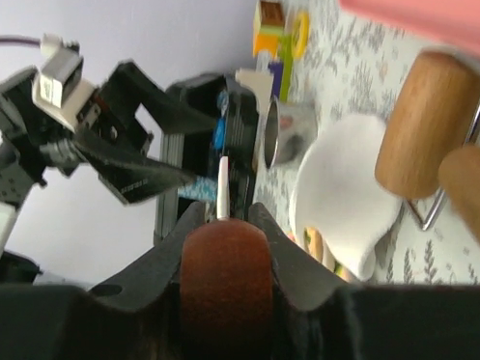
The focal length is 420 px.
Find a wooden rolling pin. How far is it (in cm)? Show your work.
Position in the image: (437, 100)
Endpoints: (393, 112), (462, 141)
Apparent span = √((462 - 393)² + (141 - 112)²) = 75 px
True span ≈ 2.9 cm
Distance from the camera = focal length × true span / apparent span = 420 × 2.9 / 75 = 16.2 cm
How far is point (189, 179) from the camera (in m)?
0.416
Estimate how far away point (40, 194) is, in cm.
95.1
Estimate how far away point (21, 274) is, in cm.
64.5
